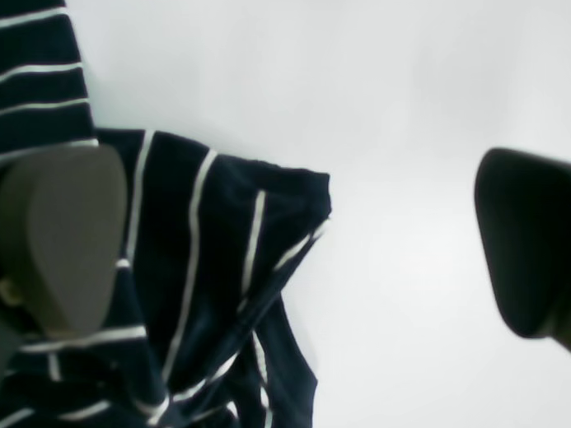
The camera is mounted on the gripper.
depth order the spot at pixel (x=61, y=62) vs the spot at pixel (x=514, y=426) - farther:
the spot at pixel (x=514, y=426)
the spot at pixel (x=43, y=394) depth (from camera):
18.2 centimetres
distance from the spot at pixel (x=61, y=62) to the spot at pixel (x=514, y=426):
29.8 centimetres
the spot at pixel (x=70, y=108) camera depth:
19.6 centimetres
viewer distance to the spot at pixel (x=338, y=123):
22.2 centimetres
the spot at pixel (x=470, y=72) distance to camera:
23.1 centimetres
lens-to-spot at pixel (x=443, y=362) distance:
24.4 centimetres
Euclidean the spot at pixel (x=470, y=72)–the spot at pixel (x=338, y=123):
7.6 centimetres
